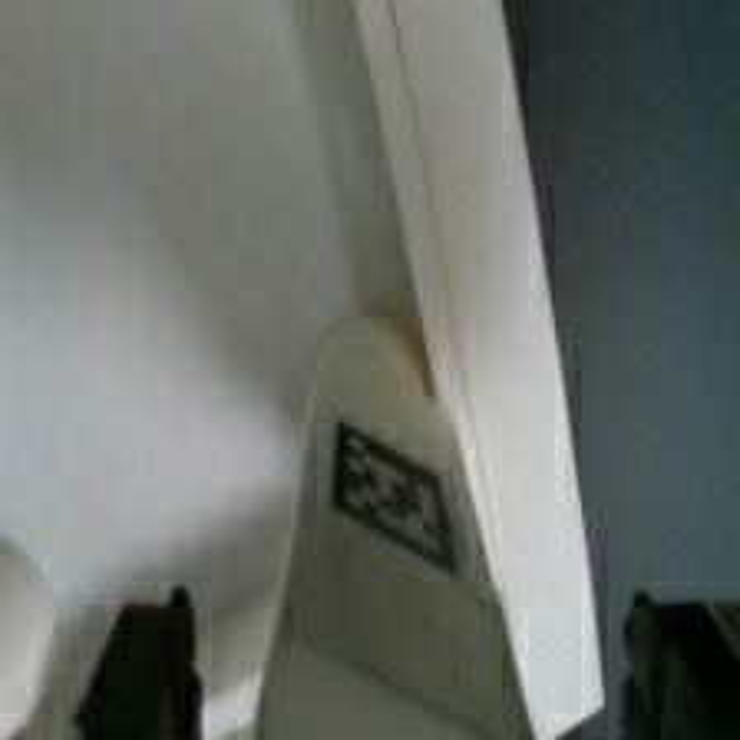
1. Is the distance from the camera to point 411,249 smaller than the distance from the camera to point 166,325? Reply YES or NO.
YES
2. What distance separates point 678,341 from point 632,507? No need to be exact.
1in
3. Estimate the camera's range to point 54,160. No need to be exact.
5in
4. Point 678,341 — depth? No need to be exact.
6in
